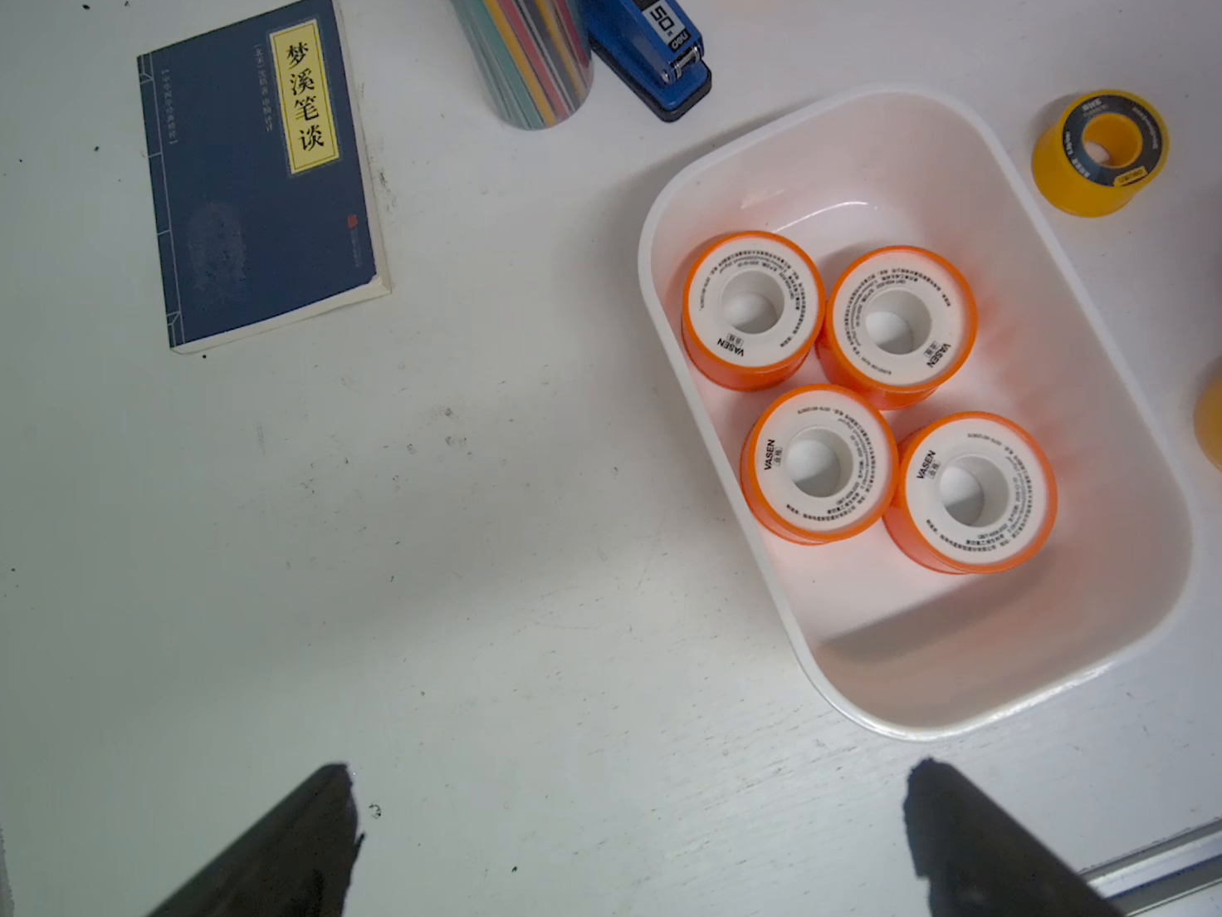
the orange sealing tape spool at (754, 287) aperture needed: 6.7 cm
